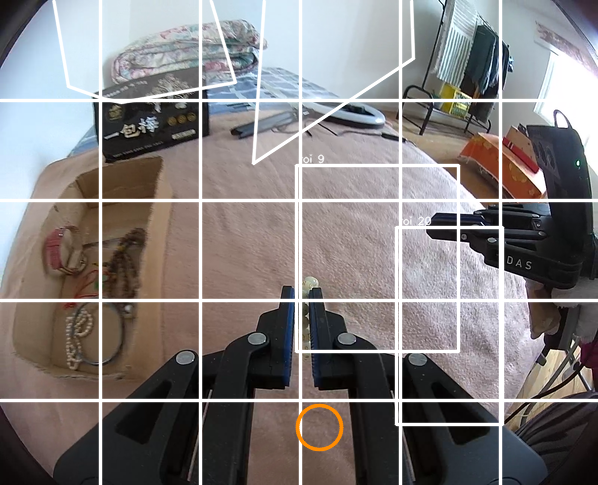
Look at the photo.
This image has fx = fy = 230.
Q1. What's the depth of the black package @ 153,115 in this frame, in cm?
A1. 32.1

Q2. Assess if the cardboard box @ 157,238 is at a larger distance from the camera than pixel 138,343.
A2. yes

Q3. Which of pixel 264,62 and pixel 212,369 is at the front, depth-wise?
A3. pixel 212,369

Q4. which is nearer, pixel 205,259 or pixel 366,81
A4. pixel 205,259

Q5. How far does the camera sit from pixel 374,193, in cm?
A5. 34.3

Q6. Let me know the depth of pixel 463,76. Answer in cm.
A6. 135.7

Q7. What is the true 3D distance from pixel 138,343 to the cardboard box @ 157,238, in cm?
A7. 11.1

